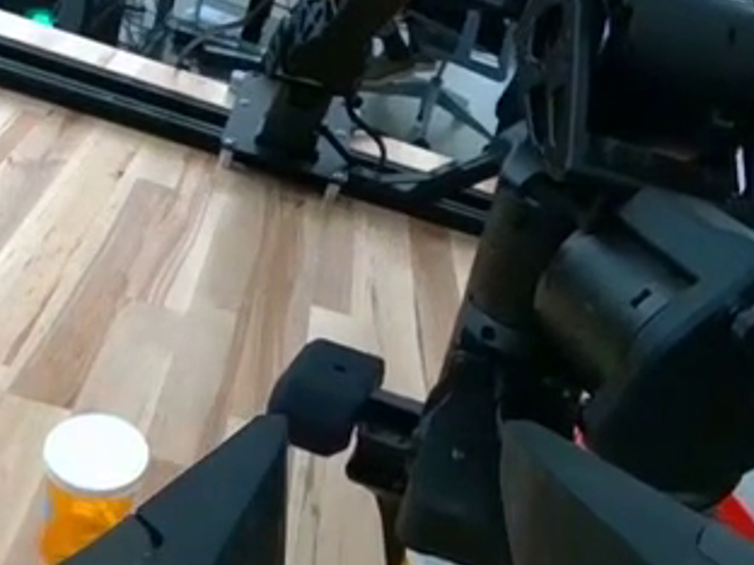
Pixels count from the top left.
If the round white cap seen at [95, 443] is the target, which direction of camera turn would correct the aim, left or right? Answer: Left
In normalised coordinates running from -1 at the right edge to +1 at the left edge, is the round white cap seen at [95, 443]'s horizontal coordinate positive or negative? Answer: Positive
